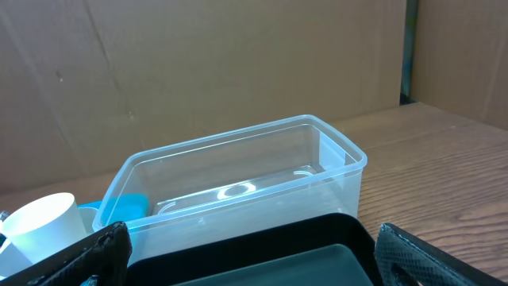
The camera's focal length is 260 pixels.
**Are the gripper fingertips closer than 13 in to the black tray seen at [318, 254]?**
Yes.

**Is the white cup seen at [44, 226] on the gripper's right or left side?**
left

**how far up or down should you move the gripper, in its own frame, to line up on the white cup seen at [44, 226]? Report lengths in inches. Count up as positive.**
-5.4

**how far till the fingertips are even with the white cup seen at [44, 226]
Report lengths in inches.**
6.0

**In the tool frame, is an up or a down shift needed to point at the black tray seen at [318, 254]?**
down

